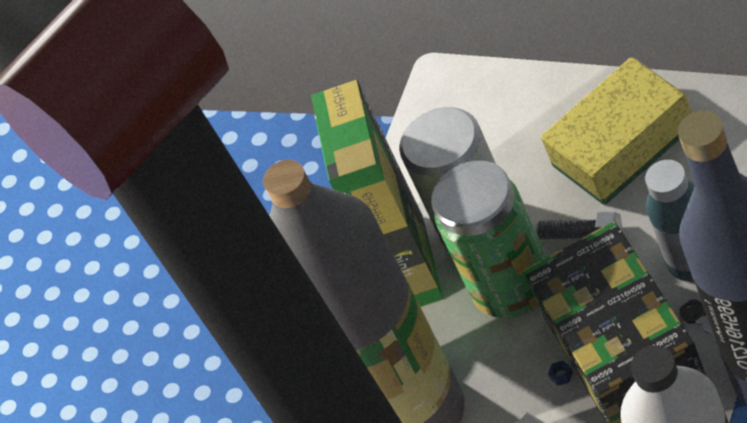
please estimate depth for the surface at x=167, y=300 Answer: 7.3 ft.
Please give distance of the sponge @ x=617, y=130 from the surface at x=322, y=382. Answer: 2.0 ft.
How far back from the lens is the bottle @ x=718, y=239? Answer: 6.1 ft.
